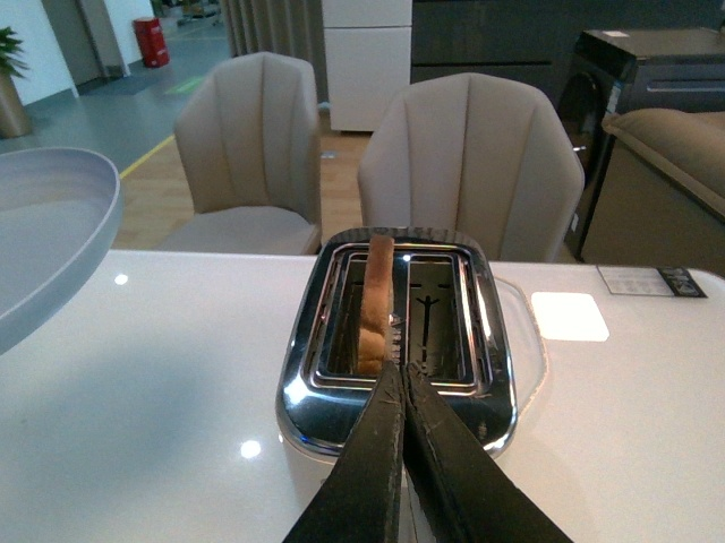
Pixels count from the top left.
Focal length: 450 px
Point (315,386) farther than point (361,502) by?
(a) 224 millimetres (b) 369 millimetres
(a)
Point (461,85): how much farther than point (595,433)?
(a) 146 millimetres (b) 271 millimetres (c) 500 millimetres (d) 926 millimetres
(c)
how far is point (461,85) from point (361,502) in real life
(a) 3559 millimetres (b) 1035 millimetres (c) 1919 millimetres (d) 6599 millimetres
(b)
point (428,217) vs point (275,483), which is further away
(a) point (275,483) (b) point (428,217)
(b)
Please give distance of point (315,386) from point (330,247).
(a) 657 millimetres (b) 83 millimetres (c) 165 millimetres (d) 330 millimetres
(c)
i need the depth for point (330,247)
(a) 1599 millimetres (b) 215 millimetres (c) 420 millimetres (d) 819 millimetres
(c)
